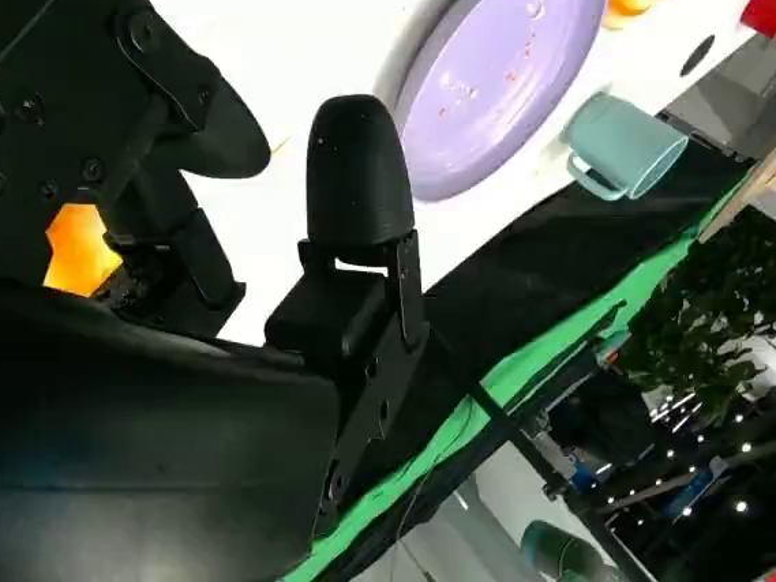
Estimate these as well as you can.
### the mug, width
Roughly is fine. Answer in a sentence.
The span of the mug from edge to edge is 12 cm.

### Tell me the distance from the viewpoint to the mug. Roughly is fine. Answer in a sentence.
The distance from the camera to the mug is 53 cm.

